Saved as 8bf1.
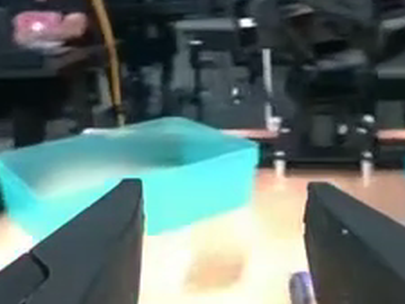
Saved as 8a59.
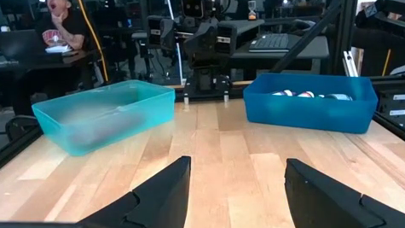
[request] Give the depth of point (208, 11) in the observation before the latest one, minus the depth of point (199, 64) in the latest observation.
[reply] 18.4 inches.
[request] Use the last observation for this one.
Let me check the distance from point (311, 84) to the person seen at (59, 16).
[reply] About 93.9 inches.
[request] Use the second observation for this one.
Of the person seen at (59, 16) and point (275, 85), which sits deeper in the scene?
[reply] The person seen at (59, 16).
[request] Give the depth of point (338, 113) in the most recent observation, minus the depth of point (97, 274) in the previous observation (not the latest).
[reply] 17.8 inches.
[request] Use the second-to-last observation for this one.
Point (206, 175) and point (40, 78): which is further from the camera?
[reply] Point (40, 78).
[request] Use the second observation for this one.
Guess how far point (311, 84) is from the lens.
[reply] About 26.9 inches.
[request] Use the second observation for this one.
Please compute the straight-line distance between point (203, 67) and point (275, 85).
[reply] About 7.8 inches.
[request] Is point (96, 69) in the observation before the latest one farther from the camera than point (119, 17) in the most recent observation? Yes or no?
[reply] No.
